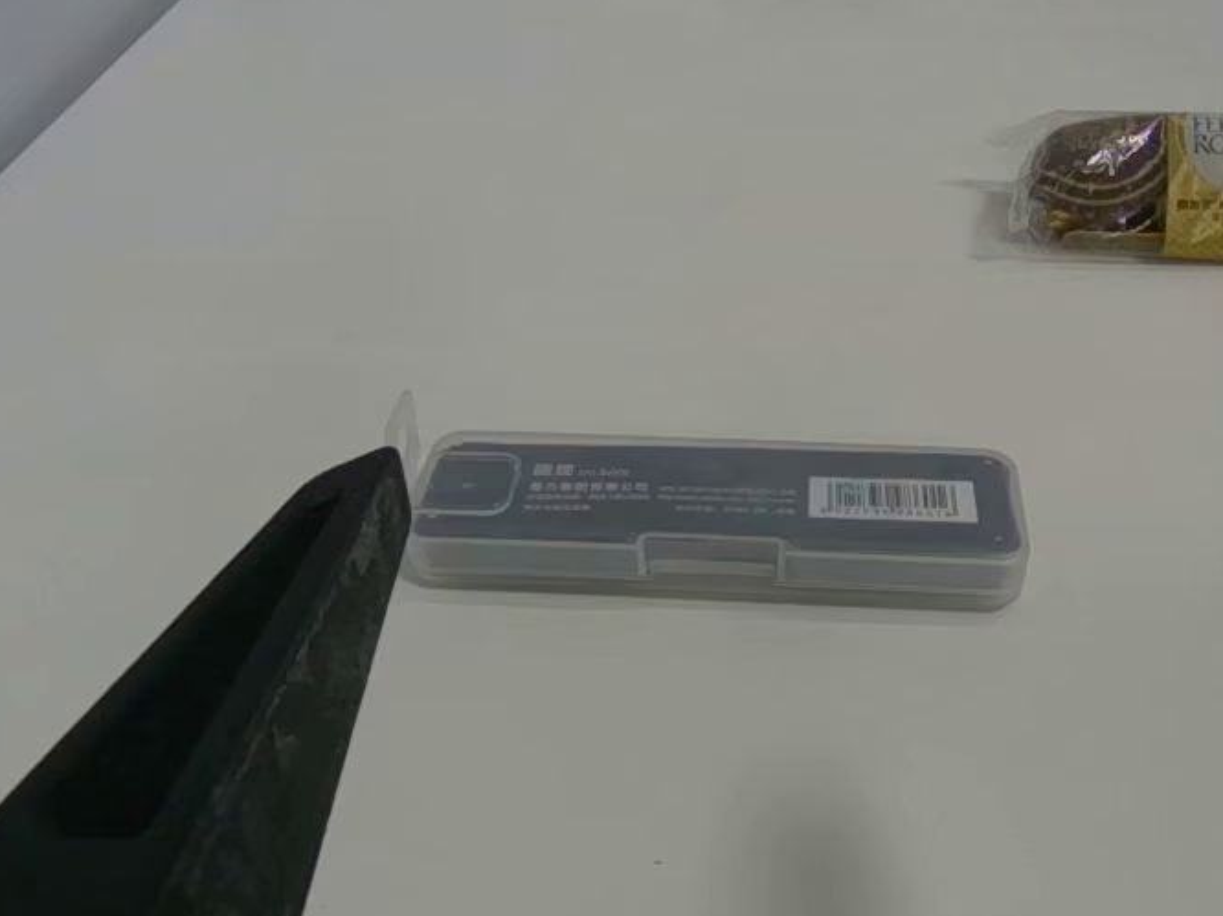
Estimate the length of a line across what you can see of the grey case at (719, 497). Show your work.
True size ≈ 4.1 cm
Edge pixels: (715, 595), (722, 441)
Size in the image = √((722 − 715)² + (595 − 441)²) = 154 px
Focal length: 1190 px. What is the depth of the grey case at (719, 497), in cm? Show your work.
Depth = focal length × true size / size in the image = 1190 × 4.1 / 154 = 31.7 cm
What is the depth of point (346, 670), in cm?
10.5
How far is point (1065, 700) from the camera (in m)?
0.271
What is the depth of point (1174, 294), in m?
0.382
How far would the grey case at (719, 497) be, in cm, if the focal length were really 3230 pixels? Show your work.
Depth = focal length × true size / size in the image = 3230 × 4.1 / 154 = 86.0 cm
